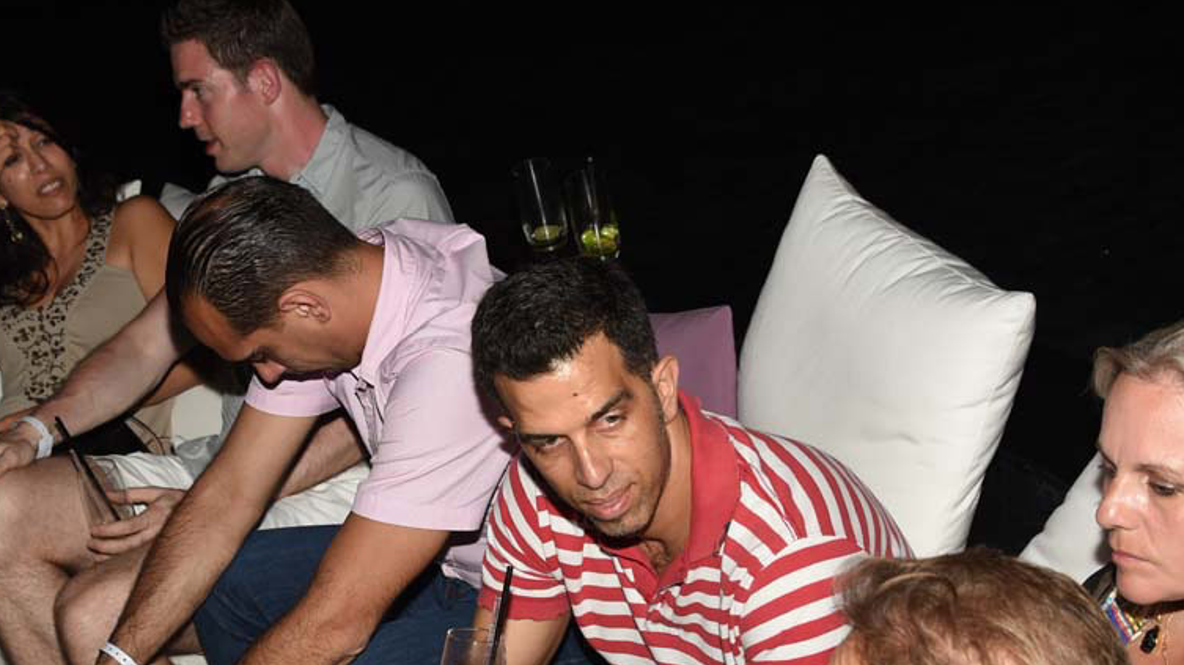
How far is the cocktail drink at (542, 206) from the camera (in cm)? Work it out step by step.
Endpoints: (532, 157), (550, 255)
True size ≈ 14.7 cm
Size in pixels = √((550 - 532)² + (255 - 157)²) = 100 px
Focal length ≈ 2190 px
Depth = focal length × true size / size in pixels = 2190 × 14.7 / 100 = 321.9 cm
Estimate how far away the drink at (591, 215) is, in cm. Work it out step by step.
Endpoints: (584, 157), (602, 260)
True size ≈ 15.2 cm
Size in pixels = √((602 - 584)² + (260 - 157)²) = 105 px
Depth = focal length × true size / size in pixels = 2190 × 15.2 / 105 = 317.0 cm
